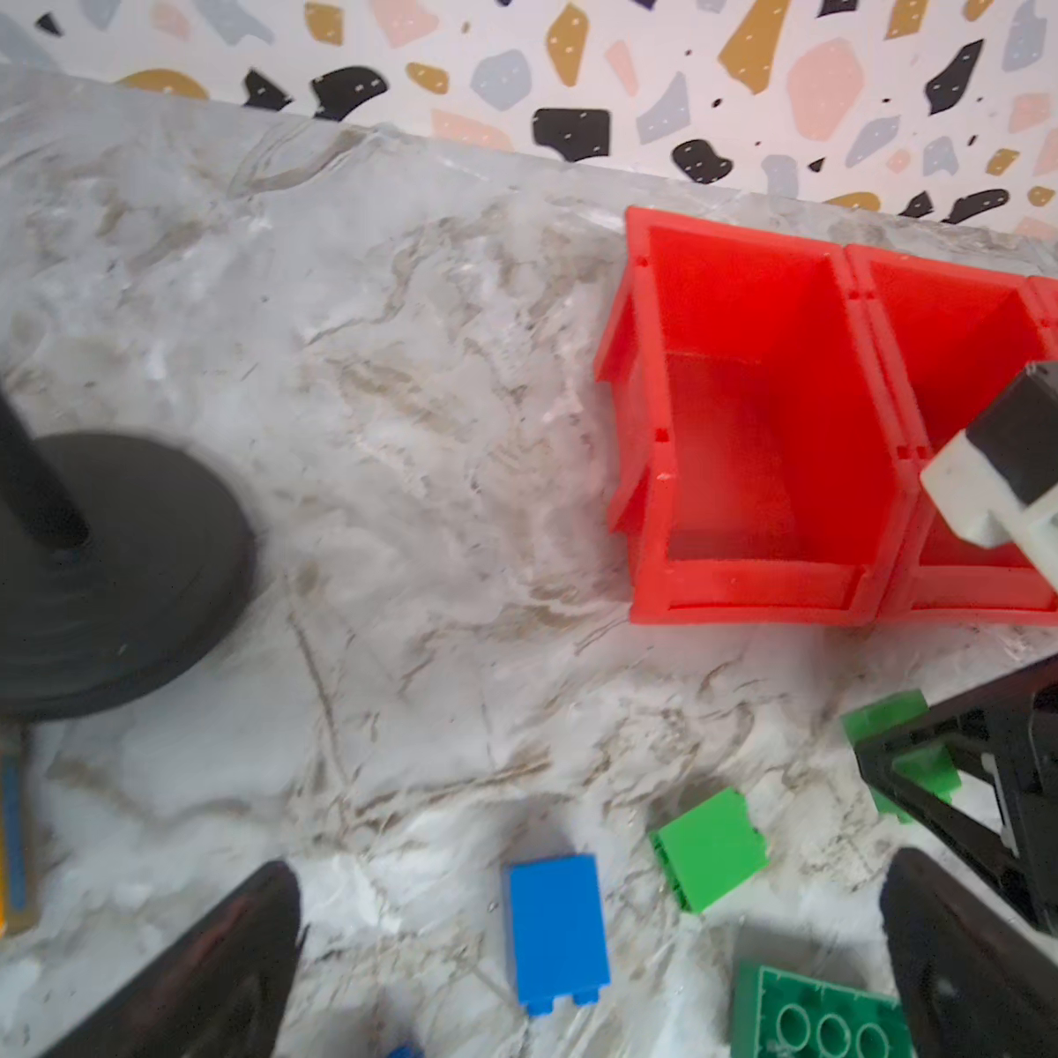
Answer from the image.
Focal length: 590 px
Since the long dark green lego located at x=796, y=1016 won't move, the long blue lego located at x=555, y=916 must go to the right in the image to meet it.
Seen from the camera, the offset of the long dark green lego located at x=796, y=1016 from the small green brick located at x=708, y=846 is 0.03 m to the right, 0.05 m down and 0.02 m back.
